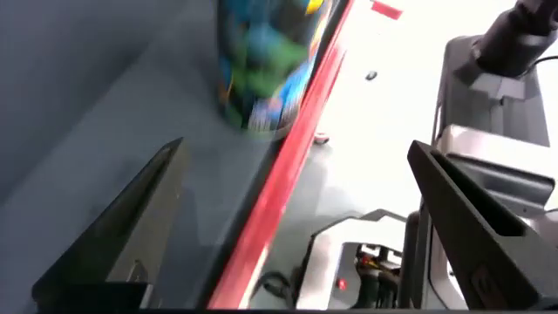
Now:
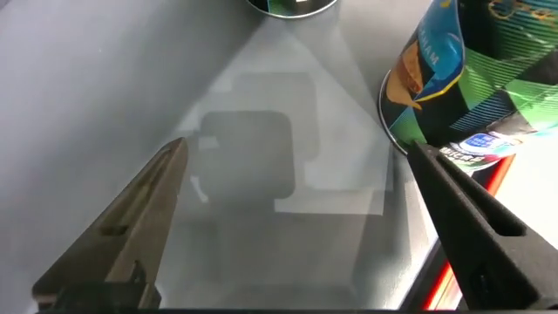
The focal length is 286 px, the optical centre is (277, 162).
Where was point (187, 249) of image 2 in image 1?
[95, 196]
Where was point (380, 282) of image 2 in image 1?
[228, 191]
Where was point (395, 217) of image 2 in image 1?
[235, 155]
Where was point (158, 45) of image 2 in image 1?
[61, 69]
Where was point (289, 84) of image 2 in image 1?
[163, 88]
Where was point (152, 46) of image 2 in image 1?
[56, 70]
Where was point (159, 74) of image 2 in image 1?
[63, 88]
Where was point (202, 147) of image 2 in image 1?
[103, 132]
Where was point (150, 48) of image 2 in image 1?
[54, 71]
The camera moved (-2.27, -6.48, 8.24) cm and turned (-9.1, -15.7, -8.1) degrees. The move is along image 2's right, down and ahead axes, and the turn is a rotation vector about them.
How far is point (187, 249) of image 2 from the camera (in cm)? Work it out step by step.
Same point in image 1: (95, 196)
Lens distortion: small
With the camera's turn undone = (95, 196) rotated by (9.1, 15.7, 8.1) degrees = (191, 131)
Disparity in y = 131 − 249 = -118 px
Pixels from centre = 131 − 162 = -31 px
Depth = (focal length × move down − pixels from centre × move ahead) / disparity = (286 × (-6.48) − (-31) × 8.24) / (-118) = (-1853.28 − (-255.44)) / (-118) = -1597.84 / (-118) = 13.5 cm
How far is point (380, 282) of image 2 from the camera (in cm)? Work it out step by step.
Same point in image 1: (228, 191)
Lens distortion: small
With the camera's turn undone = (228, 191) rotated by (9.1, 15.7, 8.1) degrees = (307, 144)
Disparity in y = 144 − 282 = -138 px
Pixels from centre = 144 − 162 = -18 px
Depth = (focal length × move down − pixels from centre × move ahead) / disparity = (286 × (-6.48) − (-18) × 8.24) / (-138) = (-1853.28 − (-148.32)) / (-138) = -1704.96 / (-138) = 12.4 cm
